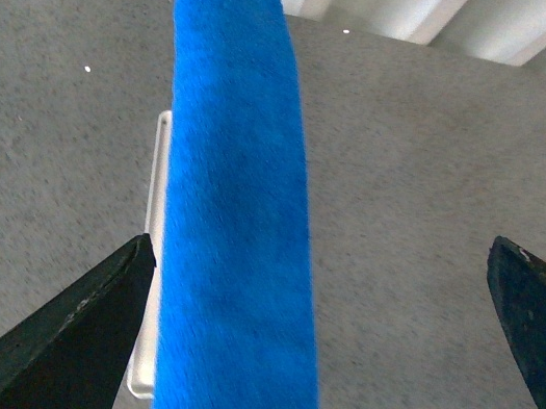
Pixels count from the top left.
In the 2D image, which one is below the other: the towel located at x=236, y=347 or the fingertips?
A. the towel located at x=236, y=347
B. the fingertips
A. the towel located at x=236, y=347
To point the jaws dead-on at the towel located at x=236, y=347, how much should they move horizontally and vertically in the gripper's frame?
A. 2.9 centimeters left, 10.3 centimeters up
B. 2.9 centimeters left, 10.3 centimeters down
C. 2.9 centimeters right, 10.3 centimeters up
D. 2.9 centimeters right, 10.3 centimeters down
B. 2.9 centimeters left, 10.3 centimeters down
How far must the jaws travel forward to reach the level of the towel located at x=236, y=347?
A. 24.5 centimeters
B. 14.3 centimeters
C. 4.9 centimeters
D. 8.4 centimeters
C. 4.9 centimeters
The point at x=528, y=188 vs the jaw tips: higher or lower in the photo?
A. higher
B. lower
A. higher
